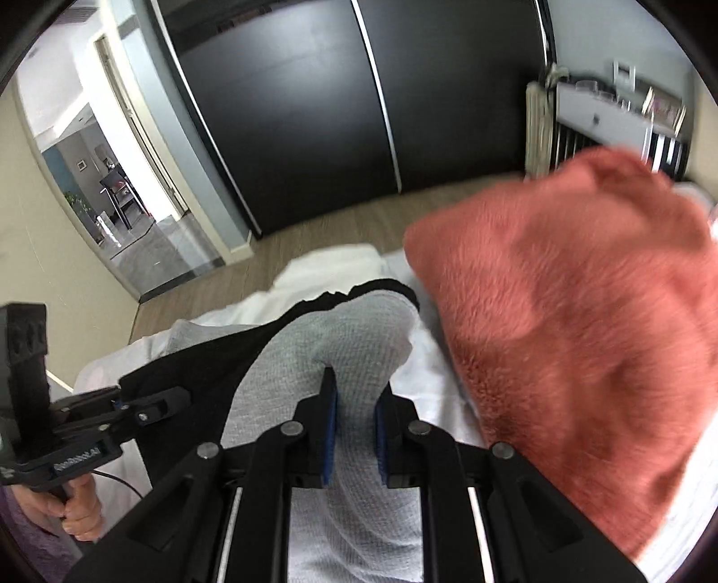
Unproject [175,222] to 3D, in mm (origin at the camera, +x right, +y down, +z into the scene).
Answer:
(-1583, -702, 1967)

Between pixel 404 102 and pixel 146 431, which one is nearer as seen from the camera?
pixel 146 431

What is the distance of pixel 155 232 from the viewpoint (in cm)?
204.4

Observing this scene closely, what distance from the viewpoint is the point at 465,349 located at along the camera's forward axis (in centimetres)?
13.0

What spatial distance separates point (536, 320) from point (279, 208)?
4.090ft

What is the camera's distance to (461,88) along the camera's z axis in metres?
0.81

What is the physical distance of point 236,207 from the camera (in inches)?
45.27

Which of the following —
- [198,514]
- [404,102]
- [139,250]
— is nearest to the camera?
[198,514]

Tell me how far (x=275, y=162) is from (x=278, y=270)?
1.519ft

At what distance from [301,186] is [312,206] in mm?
114

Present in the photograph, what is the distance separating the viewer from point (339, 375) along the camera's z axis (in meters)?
0.11

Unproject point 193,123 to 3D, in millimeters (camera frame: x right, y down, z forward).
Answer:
(-673, -742, 815)

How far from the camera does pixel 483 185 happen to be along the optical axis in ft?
3.70

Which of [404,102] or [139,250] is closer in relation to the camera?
[404,102]

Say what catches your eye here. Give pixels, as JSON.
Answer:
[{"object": "orange-red fluffy garment", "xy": [583, 323]}]

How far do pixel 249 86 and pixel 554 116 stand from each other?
1.18 m

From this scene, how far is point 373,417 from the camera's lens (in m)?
0.10

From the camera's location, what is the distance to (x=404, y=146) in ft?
3.32
